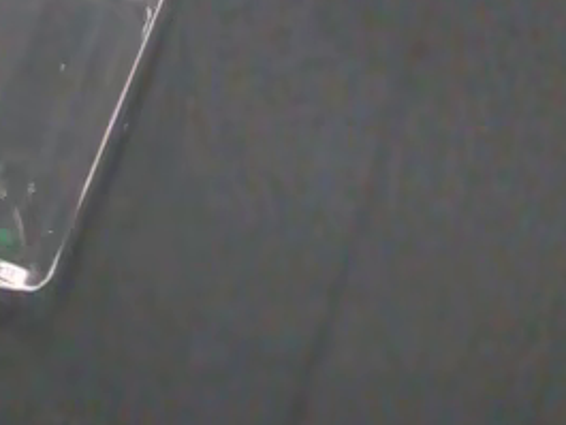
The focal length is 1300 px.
Input: Which is farther out, pixel x=263, y=310 or pixel x=535, y=60?
Output: pixel x=535, y=60
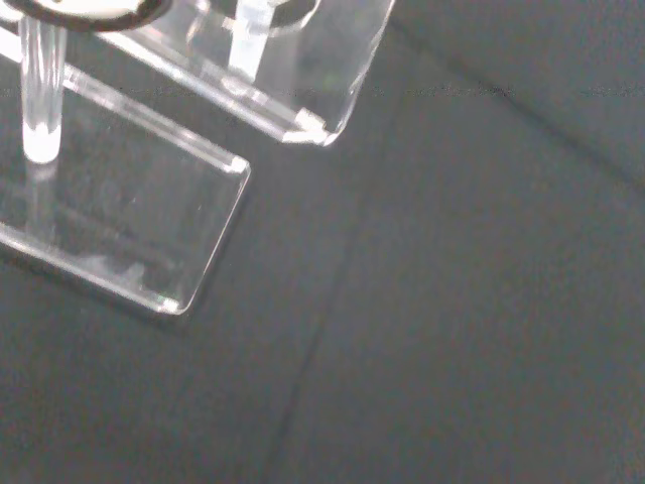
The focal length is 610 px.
Input: Which is farther out, pixel x=94, y=298 or pixel x=396, y=344?
Output: pixel x=396, y=344
